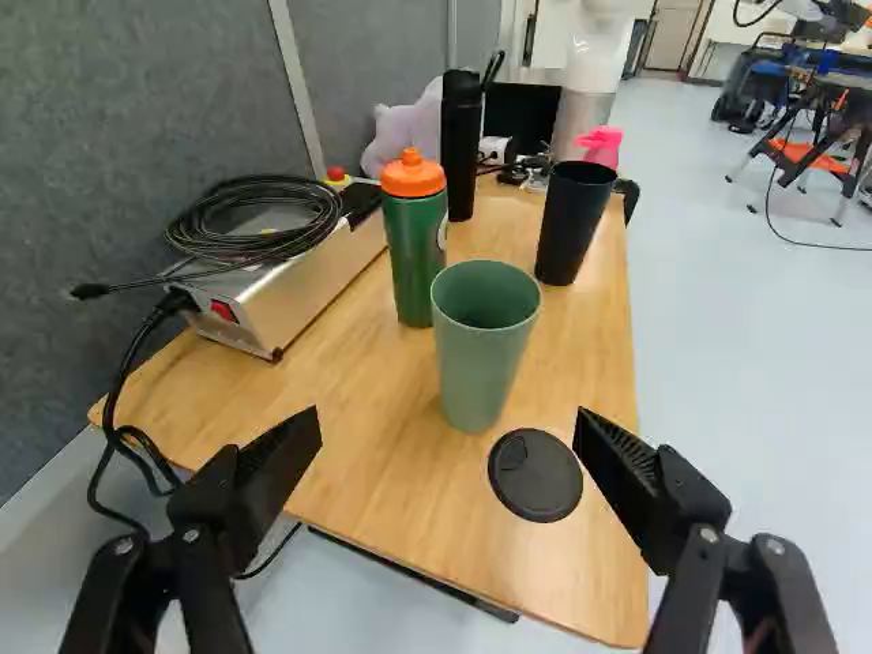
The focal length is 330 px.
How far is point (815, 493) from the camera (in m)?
0.977
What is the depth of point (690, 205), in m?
2.427
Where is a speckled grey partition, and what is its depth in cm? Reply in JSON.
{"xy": [135, 149], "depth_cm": 37.3}
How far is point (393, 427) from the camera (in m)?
0.355
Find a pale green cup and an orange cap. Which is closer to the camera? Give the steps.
Pale green cup: pixel (480, 357), depth: about 24.8 cm
Orange cap: pixel (412, 176), depth: about 32.2 cm
Comparison: 24.8 < 32.2
Answer: pale green cup
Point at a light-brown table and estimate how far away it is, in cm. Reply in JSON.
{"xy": [388, 470], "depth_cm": 32.2}
